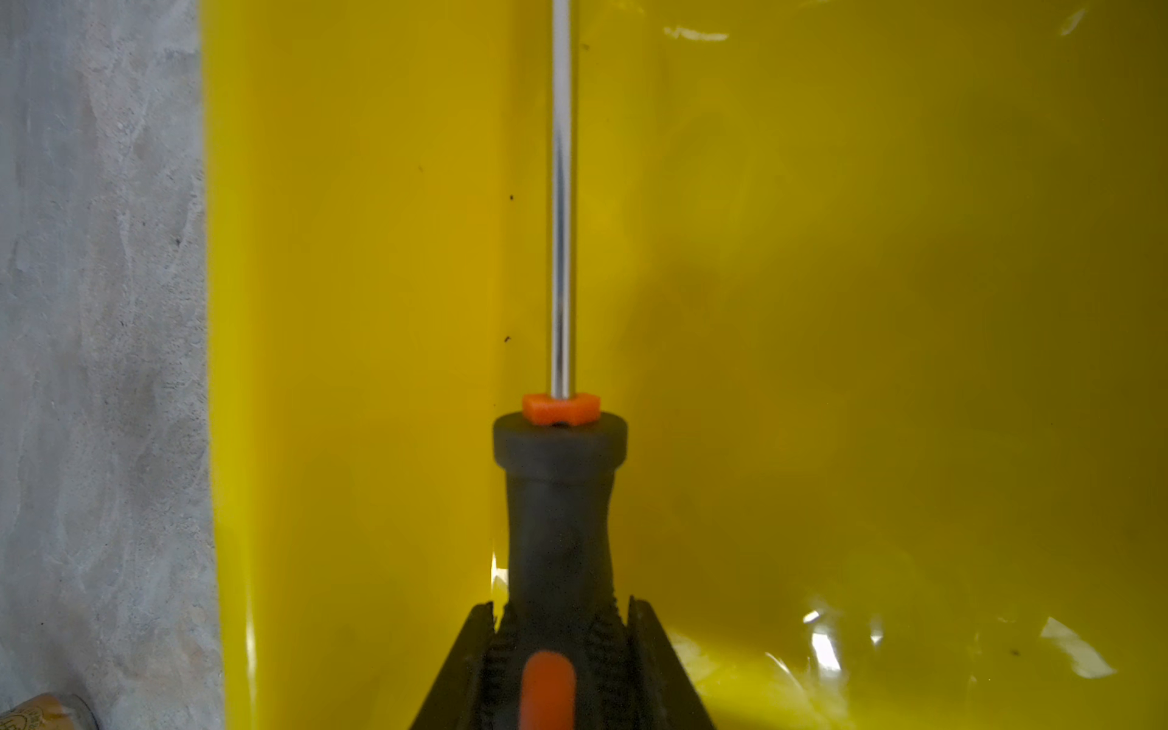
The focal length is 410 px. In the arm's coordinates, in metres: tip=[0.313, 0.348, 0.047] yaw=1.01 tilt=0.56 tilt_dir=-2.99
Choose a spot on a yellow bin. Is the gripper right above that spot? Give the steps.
Yellow bin: at (873, 186)
Going straight down, the gripper lands at: (607, 559)
Gap right in the image: about 0.060 m
Gap up in the image: about 0.089 m
Image right, in the arm's axes = (cos(yaw), sin(yaw)) = (cos(1.01), sin(1.01)) = (0.532, 0.847)
Image up, in the arm's axes = (-sin(yaw), cos(yaw)) = (-0.847, 0.532)
Move = gap right * image right + gap up * image up = 0.060 * (0.532, 0.847) + 0.089 * (-0.847, 0.532) = (-0.043, 0.098) m
Goal = tip + move = (0.313, 0.348) + (-0.043, 0.098) = (0.270, 0.446) m
Distance to move = sqrt((-0.043)^2 + 0.098^2) = 0.107 m
Lined up (within 0.02 m)? 0.107 >= 0.02, so no
